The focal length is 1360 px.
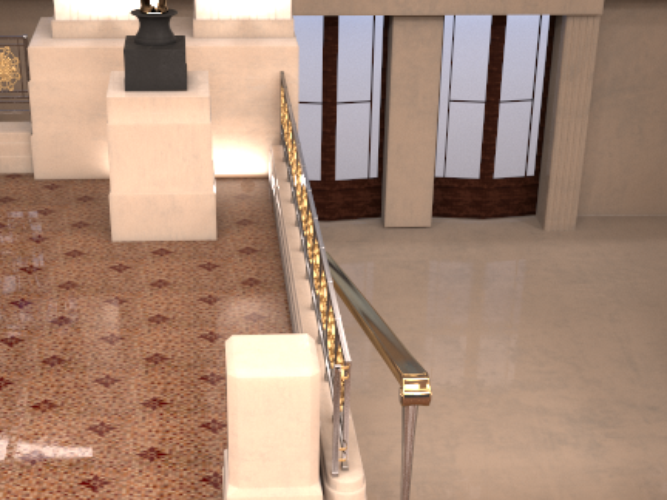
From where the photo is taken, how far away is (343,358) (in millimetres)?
5911

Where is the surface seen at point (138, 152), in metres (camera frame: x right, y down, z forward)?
(-1.27, -0.62, 9.05)

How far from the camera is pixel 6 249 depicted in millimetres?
9076

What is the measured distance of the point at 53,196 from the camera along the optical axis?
10063mm

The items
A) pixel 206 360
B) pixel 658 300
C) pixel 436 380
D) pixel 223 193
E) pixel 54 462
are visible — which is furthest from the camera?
pixel 658 300

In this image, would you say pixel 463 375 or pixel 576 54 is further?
pixel 576 54

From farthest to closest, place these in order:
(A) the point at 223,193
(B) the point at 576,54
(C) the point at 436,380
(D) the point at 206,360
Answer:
(B) the point at 576,54 > (C) the point at 436,380 > (A) the point at 223,193 > (D) the point at 206,360

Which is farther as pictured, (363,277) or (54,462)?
(363,277)

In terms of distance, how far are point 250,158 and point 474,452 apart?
12.7 ft

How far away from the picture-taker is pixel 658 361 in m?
14.6

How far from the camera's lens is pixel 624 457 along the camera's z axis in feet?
41.5

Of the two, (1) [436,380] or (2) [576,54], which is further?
(2) [576,54]

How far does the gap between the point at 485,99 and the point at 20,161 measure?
8.69 metres

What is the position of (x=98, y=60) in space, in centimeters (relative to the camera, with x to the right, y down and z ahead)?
(-170, -133, 1017)

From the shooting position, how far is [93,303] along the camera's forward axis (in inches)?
326

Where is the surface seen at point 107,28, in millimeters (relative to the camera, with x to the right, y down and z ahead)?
(-1654, -1586, 10359)

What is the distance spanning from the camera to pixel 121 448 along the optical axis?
6619 mm

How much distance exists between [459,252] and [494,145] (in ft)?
5.30

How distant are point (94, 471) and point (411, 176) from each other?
39.1ft

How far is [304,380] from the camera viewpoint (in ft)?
18.5

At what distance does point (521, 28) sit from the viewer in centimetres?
1774

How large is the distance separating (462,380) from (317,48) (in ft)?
17.6

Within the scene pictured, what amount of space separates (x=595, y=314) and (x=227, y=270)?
7895mm
